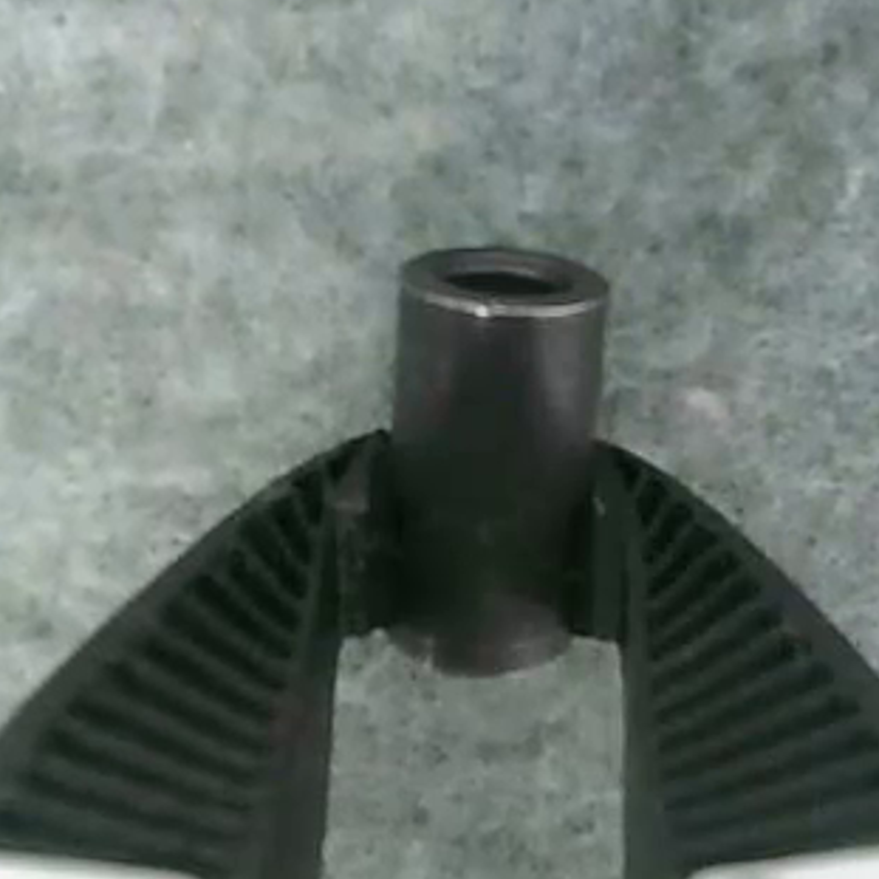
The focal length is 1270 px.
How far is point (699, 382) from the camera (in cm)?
13.2
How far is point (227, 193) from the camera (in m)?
0.126
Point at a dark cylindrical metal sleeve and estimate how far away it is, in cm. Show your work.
Location: (498, 340)
Edges: (480, 675), (506, 249)
Size in the image = √((506 - 480)² + (675 - 249)²) = 427 px
Actual size ≈ 4.0 cm
Depth = focal length · actual size / size in the image = 1270 · 4.0 / 427 = 11.9 cm
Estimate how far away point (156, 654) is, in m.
0.094
